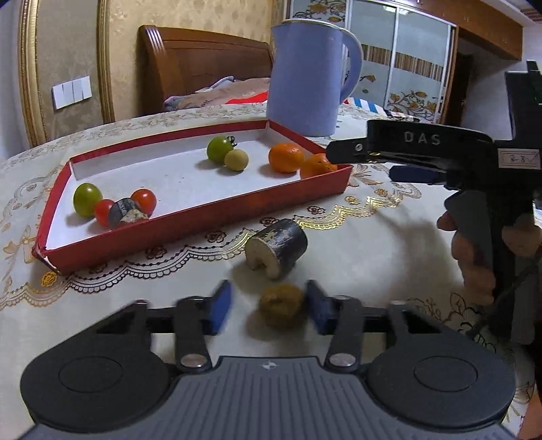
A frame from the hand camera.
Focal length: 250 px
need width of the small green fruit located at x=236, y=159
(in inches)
1.2in.
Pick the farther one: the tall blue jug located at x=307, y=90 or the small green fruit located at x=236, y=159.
The tall blue jug.
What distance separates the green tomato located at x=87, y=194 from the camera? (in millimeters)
205mm.
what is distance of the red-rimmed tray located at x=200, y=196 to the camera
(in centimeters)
26.4cm.
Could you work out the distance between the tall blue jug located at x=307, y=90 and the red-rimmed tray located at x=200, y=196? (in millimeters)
305mm.
